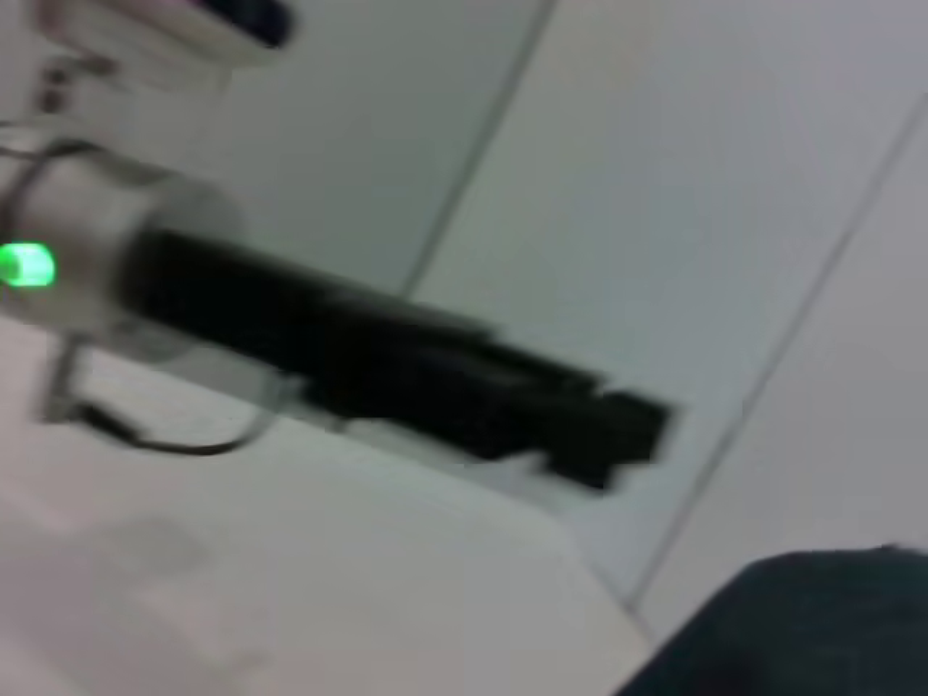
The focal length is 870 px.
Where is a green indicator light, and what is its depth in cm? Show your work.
Pixel: (26, 264)
Endpoints: (27, 244), (27, 286)
Apparent span = 286 - 244 = 42 px
Real span ≈ 1.4 cm
Depth = focal length × real span / apparent span = 870 × 1.4 / 42 = 29.0 cm
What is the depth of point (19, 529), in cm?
41.8
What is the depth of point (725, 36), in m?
0.776
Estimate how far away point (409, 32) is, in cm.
117.0
